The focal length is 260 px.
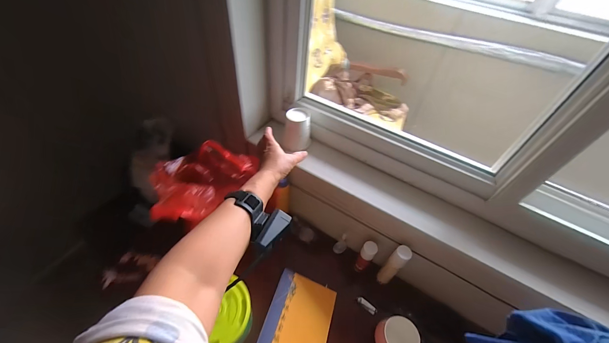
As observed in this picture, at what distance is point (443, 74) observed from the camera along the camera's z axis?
5.516 ft

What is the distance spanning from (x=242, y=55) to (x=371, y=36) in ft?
4.980

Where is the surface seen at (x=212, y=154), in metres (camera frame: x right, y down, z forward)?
(-0.213, -0.038, 0.601)

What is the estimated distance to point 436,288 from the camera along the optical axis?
826mm

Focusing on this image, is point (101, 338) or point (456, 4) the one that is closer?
point (101, 338)

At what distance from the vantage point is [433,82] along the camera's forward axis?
1.740 m

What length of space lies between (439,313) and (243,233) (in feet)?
1.820

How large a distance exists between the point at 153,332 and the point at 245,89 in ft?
1.631

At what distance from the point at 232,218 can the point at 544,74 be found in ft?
5.589

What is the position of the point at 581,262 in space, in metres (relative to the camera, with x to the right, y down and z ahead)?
(0.546, 0.178, 0.512)

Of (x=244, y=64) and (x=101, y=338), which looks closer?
(x=101, y=338)

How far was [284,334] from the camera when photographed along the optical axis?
1.771 feet

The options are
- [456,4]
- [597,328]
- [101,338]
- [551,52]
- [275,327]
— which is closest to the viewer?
[101,338]

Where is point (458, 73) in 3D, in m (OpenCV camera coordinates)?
(0.958, -0.607, 1.613)

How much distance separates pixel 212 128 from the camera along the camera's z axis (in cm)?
75.7

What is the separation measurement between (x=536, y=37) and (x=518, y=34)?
8.0 cm

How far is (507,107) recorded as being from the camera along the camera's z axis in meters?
1.478

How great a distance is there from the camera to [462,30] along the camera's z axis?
1556 mm

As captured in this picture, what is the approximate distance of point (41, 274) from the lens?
3.082 ft

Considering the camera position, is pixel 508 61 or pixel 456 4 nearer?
pixel 508 61

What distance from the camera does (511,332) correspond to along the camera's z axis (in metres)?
0.271

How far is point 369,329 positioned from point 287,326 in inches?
7.51

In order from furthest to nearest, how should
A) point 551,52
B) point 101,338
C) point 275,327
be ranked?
point 551,52
point 275,327
point 101,338
